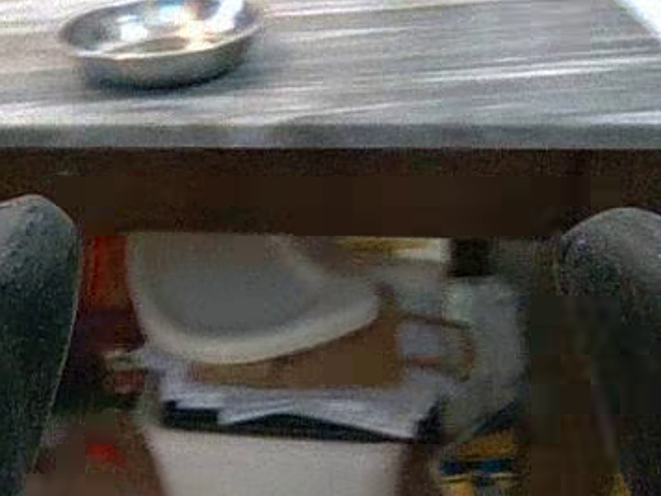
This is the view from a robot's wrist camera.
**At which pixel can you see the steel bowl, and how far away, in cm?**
<160, 36>, 48.6 cm

